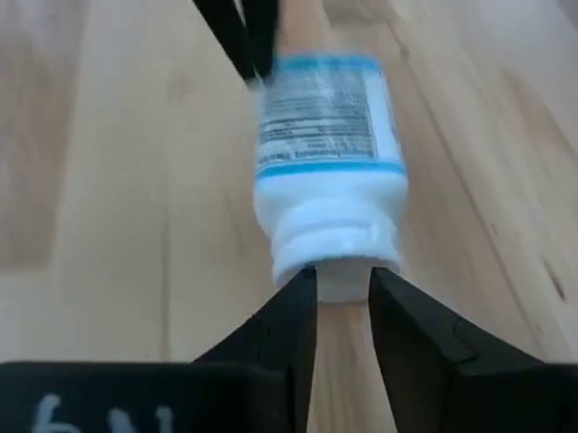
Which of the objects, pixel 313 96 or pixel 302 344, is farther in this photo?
pixel 313 96

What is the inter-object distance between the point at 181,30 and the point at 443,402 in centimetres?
22.1

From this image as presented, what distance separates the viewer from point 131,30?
0.217 m

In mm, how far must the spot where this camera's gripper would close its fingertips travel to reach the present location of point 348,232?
15

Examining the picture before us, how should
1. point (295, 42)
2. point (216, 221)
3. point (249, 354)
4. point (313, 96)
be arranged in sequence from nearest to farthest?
point (249, 354), point (313, 96), point (216, 221), point (295, 42)

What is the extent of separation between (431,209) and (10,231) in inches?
6.57

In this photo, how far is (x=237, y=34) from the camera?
0.116m

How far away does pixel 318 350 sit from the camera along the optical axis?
0.130 metres

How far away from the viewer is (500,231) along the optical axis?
0.148 meters

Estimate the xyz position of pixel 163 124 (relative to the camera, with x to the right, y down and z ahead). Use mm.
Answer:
(-58, -42, 182)

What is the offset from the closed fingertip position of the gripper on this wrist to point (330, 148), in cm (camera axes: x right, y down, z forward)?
(-0.3, -4.1, 1.3)

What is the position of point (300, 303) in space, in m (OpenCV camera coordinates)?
(0.002, 0.018, 0.081)

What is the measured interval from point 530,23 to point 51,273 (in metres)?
0.264

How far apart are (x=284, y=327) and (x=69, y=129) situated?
6.38 inches

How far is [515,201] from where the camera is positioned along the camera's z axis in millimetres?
154

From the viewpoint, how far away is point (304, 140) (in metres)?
0.123

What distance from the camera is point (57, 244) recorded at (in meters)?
0.153

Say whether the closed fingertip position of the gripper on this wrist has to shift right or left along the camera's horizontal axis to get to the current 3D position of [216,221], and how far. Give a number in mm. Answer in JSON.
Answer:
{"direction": "left", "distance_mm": 44}

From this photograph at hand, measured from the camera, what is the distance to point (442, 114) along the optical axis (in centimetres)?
17.9

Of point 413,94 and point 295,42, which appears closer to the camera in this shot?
point 413,94

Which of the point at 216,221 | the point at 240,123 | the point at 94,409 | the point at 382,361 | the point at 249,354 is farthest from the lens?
the point at 240,123

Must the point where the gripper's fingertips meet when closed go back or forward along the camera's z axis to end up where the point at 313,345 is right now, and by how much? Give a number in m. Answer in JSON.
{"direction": "back", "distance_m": 0.018}

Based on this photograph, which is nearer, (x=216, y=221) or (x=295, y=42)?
(x=216, y=221)

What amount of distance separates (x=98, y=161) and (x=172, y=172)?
0.112 ft

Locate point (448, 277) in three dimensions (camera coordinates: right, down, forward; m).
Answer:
(0.059, 0.022, 0.140)

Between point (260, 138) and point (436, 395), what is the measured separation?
0.093 metres

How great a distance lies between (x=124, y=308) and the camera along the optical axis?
0.139 m
